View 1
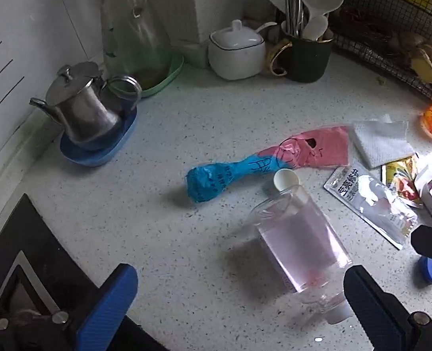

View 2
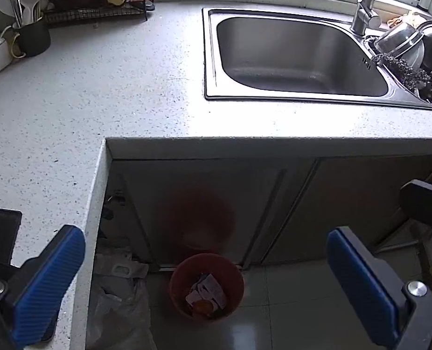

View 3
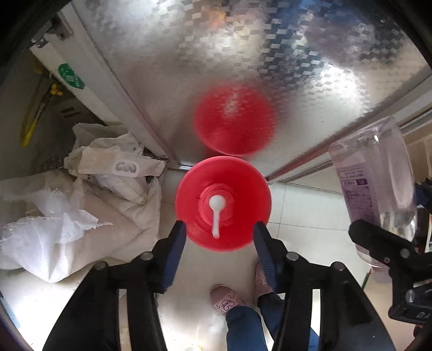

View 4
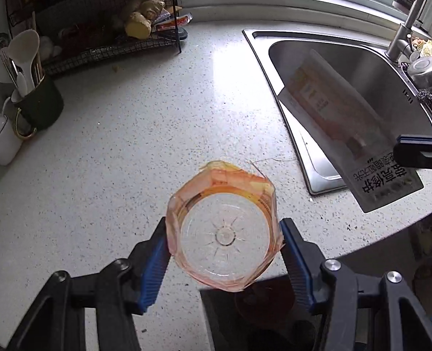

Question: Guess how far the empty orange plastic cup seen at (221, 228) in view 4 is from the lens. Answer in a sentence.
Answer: It's roughly 10.4 centimetres from the lens.

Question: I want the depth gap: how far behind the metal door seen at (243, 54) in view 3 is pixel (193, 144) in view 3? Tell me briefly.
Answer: Approximately 24.1 centimetres.

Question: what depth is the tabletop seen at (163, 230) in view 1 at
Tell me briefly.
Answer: Estimated at 26.7 centimetres.

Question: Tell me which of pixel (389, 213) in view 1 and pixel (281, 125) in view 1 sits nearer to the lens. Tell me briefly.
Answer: pixel (389, 213) in view 1

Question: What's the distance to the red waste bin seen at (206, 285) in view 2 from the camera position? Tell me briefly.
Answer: 99.3 centimetres.

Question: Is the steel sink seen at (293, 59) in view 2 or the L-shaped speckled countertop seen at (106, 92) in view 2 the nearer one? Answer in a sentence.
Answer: It looks like the L-shaped speckled countertop is nearer.

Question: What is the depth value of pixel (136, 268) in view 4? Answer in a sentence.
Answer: Pixel (136, 268) in view 4 sits about 7.8 centimetres away.

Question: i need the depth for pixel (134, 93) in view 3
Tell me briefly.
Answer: Depth: 16.6 centimetres.

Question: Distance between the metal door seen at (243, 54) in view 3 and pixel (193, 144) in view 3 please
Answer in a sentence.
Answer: My estimate is 25.3 centimetres.

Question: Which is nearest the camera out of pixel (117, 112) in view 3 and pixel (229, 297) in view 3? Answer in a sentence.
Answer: The nearer one is pixel (117, 112) in view 3.

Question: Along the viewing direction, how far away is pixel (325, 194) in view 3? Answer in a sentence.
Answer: Pixel (325, 194) in view 3 sits about 62.3 centimetres away.

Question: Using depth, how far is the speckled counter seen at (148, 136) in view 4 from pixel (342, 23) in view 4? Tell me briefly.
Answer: Roughly 64.5 centimetres.

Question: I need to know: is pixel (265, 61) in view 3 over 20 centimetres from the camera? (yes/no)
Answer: No

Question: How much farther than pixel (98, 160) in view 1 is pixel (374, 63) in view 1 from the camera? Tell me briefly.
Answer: Estimated 6.2 centimetres.

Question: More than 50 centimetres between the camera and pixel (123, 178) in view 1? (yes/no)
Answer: No

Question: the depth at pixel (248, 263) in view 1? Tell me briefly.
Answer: Depth: 24.0 centimetres.

